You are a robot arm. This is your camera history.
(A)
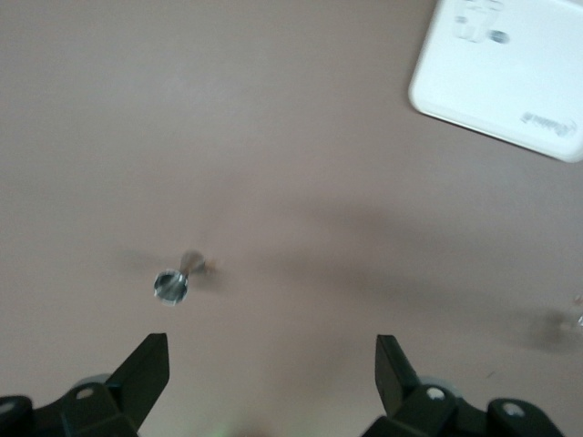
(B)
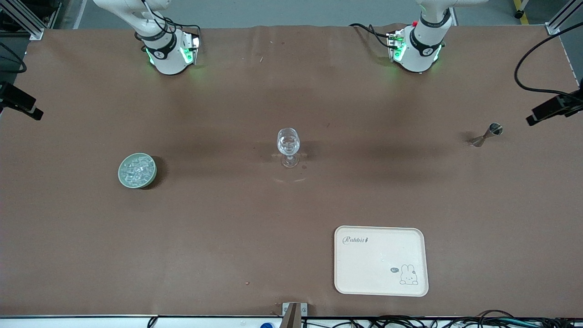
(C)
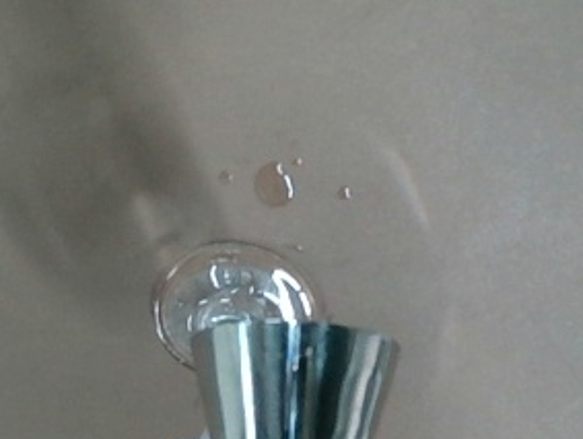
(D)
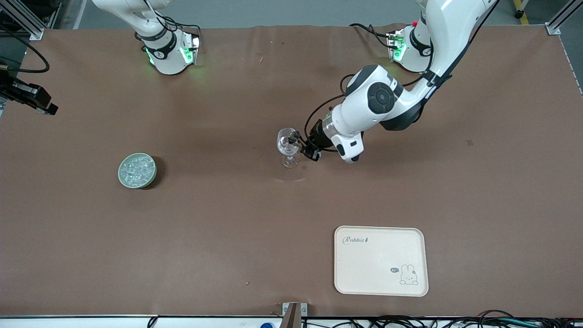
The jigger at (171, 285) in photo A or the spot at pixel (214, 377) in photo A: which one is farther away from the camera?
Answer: The spot at pixel (214, 377) in photo A
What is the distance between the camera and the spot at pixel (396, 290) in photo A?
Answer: Roughly 0.613m
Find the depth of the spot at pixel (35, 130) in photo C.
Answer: Roughly 0.307m
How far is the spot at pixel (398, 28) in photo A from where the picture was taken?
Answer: Roughly 0.527m
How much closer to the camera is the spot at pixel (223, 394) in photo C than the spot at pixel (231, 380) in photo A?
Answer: 0.498m
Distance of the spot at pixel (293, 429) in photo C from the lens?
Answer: Roughly 0.140m
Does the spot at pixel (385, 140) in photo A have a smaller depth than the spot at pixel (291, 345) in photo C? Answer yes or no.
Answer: No
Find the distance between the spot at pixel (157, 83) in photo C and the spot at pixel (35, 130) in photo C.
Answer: Roughly 0.050m
